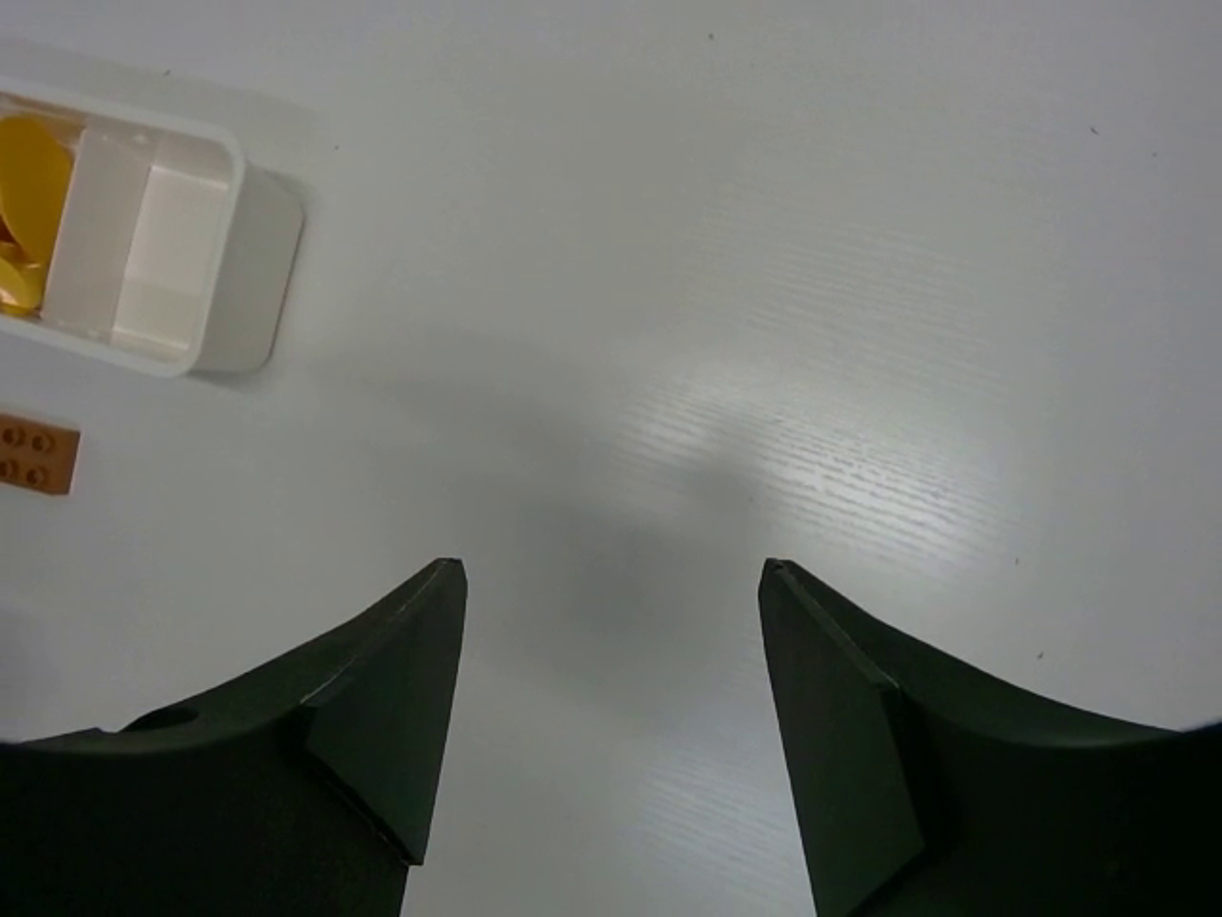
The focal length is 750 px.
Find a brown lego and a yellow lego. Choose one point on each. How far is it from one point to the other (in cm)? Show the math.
Brown lego: at (35, 459), depth ~ 35.7 cm
Yellow lego: at (23, 211), depth ~ 31.8 cm
Difference in the image plane ~ 10.9 cm
Depth difference = 35.7 - 31.8 = 3.9 cm
Straight-line distance = sqrt(difference in the image plane**2 + depth difference**2) = sqrt(10.9**2 + 3.9**2) = 11.6 cm
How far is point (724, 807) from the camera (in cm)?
32.2
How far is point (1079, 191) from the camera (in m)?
0.300
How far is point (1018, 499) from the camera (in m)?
0.305
